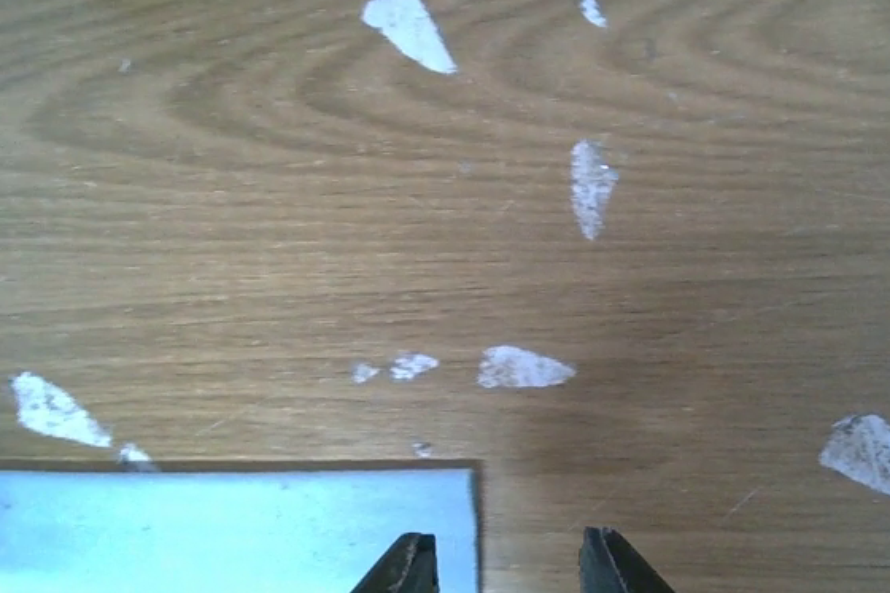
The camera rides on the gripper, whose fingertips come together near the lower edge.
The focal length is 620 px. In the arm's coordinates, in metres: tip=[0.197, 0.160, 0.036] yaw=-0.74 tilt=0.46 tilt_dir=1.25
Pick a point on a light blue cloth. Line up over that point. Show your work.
Light blue cloth: at (156, 590)
Going straight down, the gripper lands at: (537, 515)
Gap right in the image ≈ -0.087 m
Gap up in the image ≈ -0.022 m
Image right, in the arm's axes = (cos(yaw), sin(yaw)) = (cos(-0.74), sin(-0.74)) = (0.738, -0.674)
Image up, in the arm's axes = (-sin(yaw), cos(yaw)) = (0.674, 0.738)
Move = gap right × image right + gap up × image up = -0.087 × (0.738, -0.674) + (-0.022) × (0.674, 0.738) = (-0.079, 0.042) m
Target = tip + move = (0.197, 0.160) + (-0.079, 0.042) = (0.118, 0.202) m
Distance to move = √((-0.079)² + 0.042²) = 0.089 m
Lined up already (within 0.02 m)? 0.089 ≥ 0.02, so no
